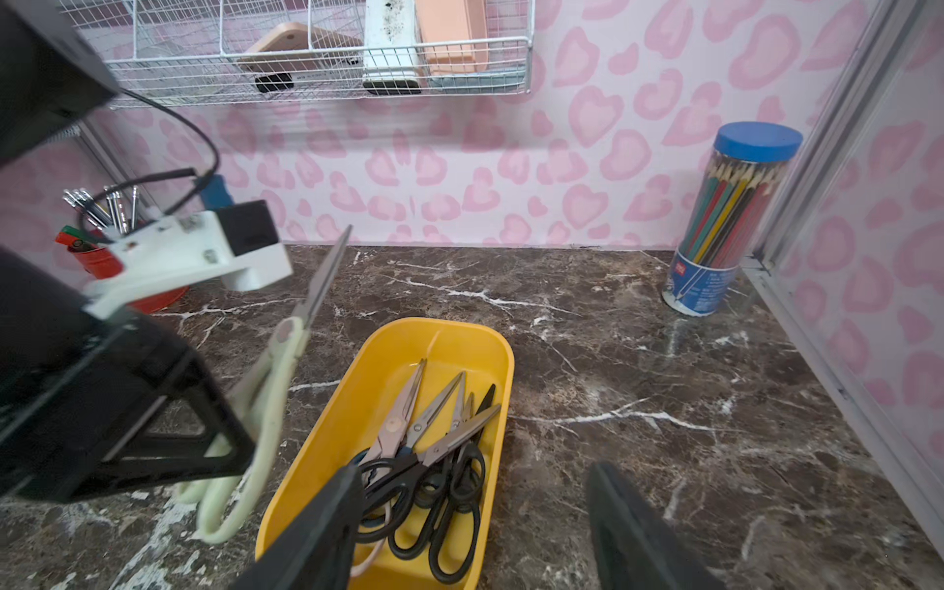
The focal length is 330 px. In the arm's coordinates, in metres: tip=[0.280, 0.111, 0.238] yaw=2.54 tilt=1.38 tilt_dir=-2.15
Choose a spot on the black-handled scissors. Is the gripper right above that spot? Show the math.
Black-handled scissors: pixel (398, 484)
Going straight down, the gripper lands: below the image
Offset right in the image: about -0.078 m
Offset up in the image: about 0.084 m
Image right, in the arm's axes = (cos(yaw), sin(yaw)) = (cos(2.54), sin(2.54)) = (-0.824, 0.566)
Image up, in the arm's axes = (-sin(yaw), cos(yaw)) = (-0.566, -0.824)
Move = offset right * image right + offset up * image up = -0.078 * (-0.824, 0.566) + 0.084 * (-0.566, -0.824) = (0.017, -0.113) m
Target = tip + move = (0.280, 0.111) + (0.017, -0.113) = (0.297, -0.002) m
Length of the move = sqrt(0.017^2 + (-0.113)^2) = 0.114 m
Lined up (within 0.02 m)? 0.114 >= 0.02, so no
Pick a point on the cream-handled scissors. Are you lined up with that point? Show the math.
Cream-handled scissors: pixel (257, 396)
Going straight down, the gripper lands: below the image
Offset right in the image: about -0.142 m
Offset up in the image: about 0.083 m
Image right, in the arm's axes = (cos(yaw), sin(yaw)) = (cos(2.54), sin(2.54)) = (-0.824, 0.566)
Image up, in the arm's axes = (-sin(yaw), cos(yaw)) = (-0.566, -0.824)
Move = offset right * image right + offset up * image up = -0.142 * (-0.824, 0.566) + 0.083 * (-0.566, -0.824) = (0.070, -0.149) m
Target = tip + move = (0.280, 0.111) + (0.070, -0.149) = (0.350, -0.038) m
Length of the move = sqrt(0.070^2 + (-0.149)^2) = 0.165 m
Lined up (within 0.02 m)? 0.165 >= 0.02, so no
